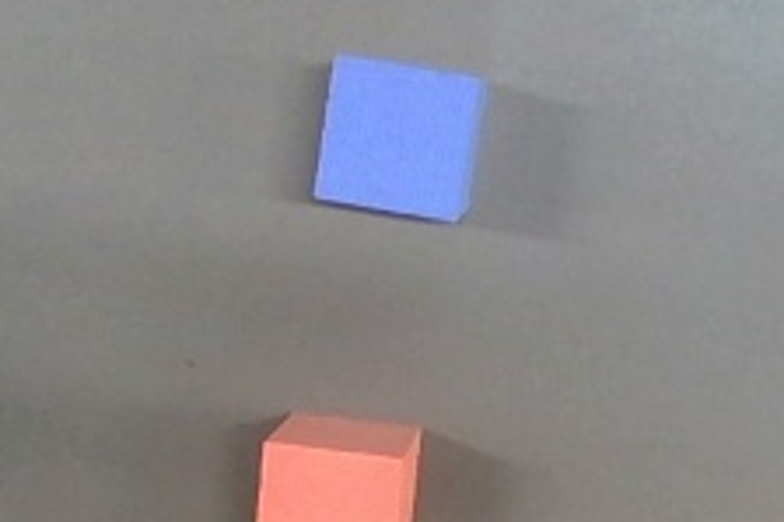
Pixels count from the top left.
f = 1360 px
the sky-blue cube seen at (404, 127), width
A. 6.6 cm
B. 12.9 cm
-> A. 6.6 cm
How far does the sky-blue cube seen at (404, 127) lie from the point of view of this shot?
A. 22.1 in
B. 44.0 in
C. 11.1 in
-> A. 22.1 in
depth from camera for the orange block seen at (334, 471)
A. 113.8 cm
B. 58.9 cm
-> B. 58.9 cm
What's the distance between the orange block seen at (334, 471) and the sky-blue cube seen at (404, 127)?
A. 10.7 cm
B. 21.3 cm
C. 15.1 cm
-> C. 15.1 cm
